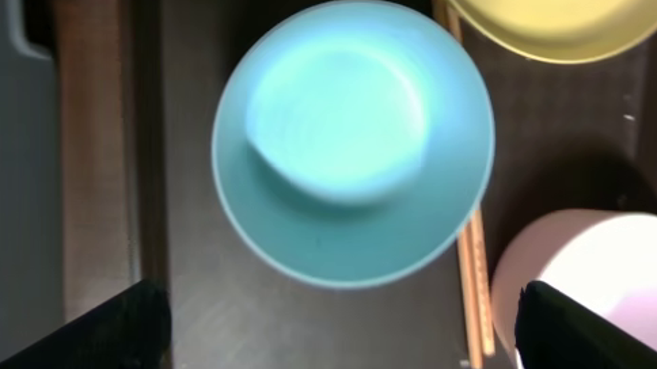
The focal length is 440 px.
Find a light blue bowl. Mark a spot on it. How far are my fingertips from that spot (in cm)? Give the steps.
Where the fingertips would meet: at (333, 307), depth ≈ 9.5 cm
Light blue bowl: at (353, 128), depth ≈ 22.3 cm
Forward = object depth - fingertip depth = 22.3 - 9.5 = 12.8 cm
Right of the fingertips ≈ 0.9 cm
Down from the fingertips ≈ -4.5 cm
Distance = sqrt(forward^2 + right^2 + down^2) = sqrt(12.8^2 + 0.9^2 + (-4.5)^2) = 13.6 cm
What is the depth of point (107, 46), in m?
0.20
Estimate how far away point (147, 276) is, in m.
0.22
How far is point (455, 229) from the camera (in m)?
0.19
